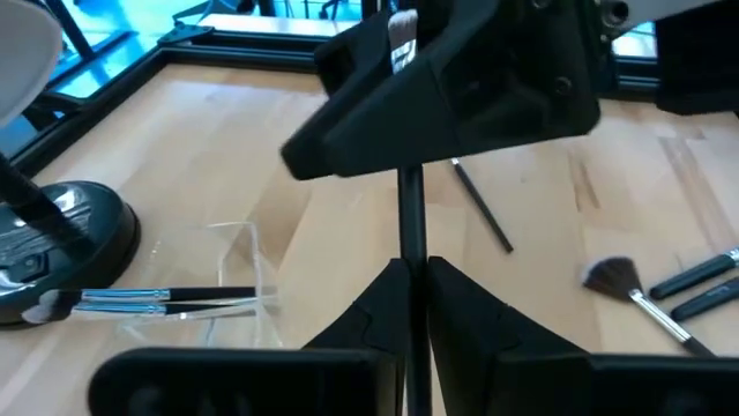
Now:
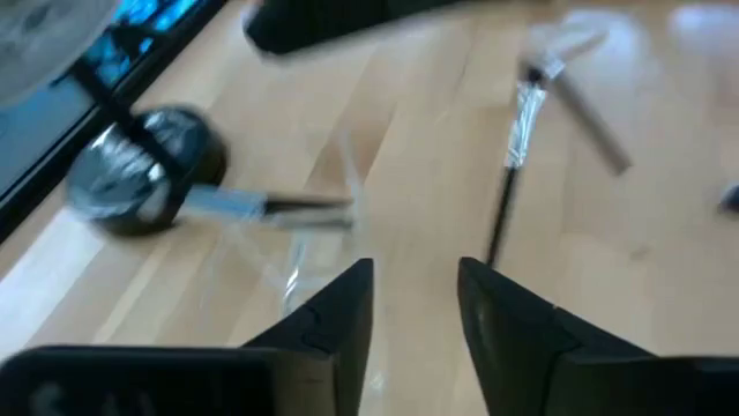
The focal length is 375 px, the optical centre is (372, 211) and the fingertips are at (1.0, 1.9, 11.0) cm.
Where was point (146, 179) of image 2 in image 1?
[43, 262]
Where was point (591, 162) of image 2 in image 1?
[487, 241]
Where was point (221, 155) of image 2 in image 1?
[132, 233]
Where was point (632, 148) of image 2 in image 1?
[516, 232]
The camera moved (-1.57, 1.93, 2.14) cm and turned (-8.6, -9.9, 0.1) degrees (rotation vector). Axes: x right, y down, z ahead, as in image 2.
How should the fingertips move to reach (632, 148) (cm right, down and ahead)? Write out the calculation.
Match in image 1: (516, 232)
Lens distortion: small, but there's too little parallax to triangulate reliably
Estimated depth ≈ 28.3 cm
Right of the camera ≈ 19.8 cm
Down from the camera ≈ -4.8 cm
From the fingertips = (right, down, depth) − fingertips = (19.8, -4.8, 28.3) − (1.0, 1.9, 11.0) = (18.8, -6.7, 17.3) cm
Between the fingers? no
